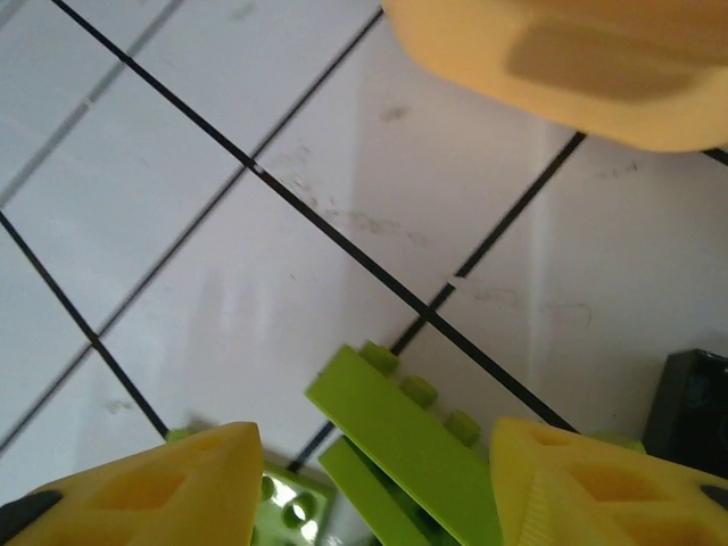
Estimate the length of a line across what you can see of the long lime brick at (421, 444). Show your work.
Physical span ≈ 1.9 cm
Edge pixels: (391, 477), (442, 423)
Span in pixels = √((442 - 391)² + (477 - 423)²) = 74 px
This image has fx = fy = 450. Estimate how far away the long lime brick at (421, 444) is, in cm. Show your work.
Distance from the camera = focal length × physical span / span in pixels = 450 × 1.9 / 74 = 11.6 cm
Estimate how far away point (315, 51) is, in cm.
19.5
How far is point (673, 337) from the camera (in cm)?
13.5
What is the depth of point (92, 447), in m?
0.178
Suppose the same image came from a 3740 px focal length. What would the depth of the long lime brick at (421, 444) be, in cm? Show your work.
Distance from the camera = focal length × physical span / span in pixels = 3740 × 1.9 / 74 = 96.0 cm
